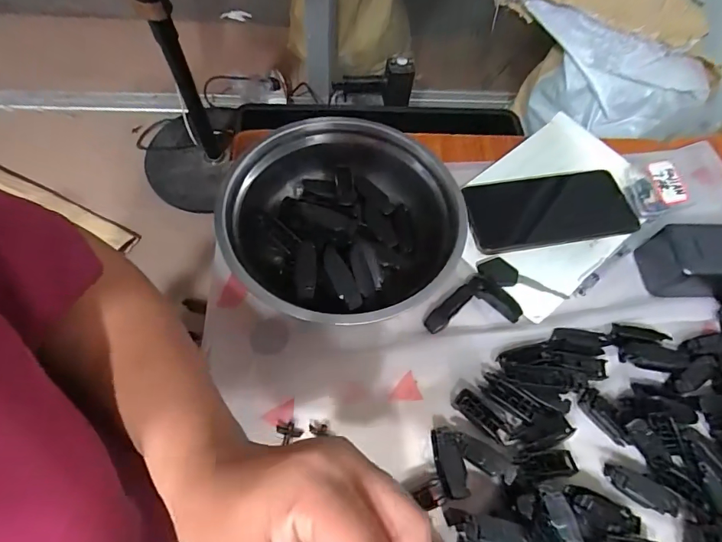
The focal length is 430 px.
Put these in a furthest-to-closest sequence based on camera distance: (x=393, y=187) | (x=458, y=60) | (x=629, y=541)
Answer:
(x=458, y=60) > (x=393, y=187) > (x=629, y=541)

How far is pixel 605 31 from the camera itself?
872mm

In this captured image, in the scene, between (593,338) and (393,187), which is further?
(393,187)

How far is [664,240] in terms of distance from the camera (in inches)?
15.36

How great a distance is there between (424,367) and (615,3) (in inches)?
35.46

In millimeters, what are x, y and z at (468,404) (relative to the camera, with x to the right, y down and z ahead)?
(85, 105, 339)

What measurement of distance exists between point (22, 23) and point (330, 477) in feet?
6.212

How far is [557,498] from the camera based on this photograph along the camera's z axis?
0.971 ft

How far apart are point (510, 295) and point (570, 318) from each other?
5.6cm

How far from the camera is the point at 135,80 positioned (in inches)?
59.62

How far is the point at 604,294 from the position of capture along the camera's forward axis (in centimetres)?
39.9

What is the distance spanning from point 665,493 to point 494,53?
1.218 m

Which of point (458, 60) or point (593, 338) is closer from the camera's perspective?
point (593, 338)

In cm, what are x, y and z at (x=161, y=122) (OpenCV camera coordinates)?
(-53.7, -39.9, 116.2)

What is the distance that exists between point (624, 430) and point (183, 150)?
3.700ft

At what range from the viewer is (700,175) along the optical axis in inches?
18.50

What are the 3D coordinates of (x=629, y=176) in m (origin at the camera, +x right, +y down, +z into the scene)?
(0.279, -0.098, 0.447)

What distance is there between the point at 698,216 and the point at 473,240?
0.724 ft

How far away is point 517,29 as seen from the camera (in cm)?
112.8

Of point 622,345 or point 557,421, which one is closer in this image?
point 557,421

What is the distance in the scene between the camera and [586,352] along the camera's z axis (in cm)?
36.3

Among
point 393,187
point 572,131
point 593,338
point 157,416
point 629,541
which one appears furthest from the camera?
point 572,131

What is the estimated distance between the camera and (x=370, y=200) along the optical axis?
423mm
